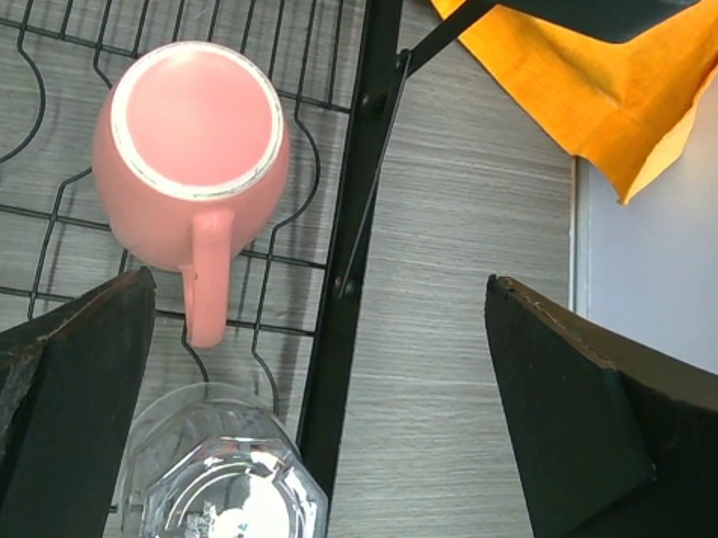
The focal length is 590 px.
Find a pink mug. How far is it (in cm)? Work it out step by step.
Pixel: (191, 160)
Endpoints: (94, 148), (266, 220)
Span in the image = sqrt((266 - 94)**2 + (220 - 148)**2) = 186 px
Actual span ~ 6.7 cm
Depth = focal length * actual span / span in the image = 590 * 6.7 / 186 = 21.3 cm
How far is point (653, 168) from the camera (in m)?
0.374
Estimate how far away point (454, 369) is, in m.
0.354
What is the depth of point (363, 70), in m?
0.348
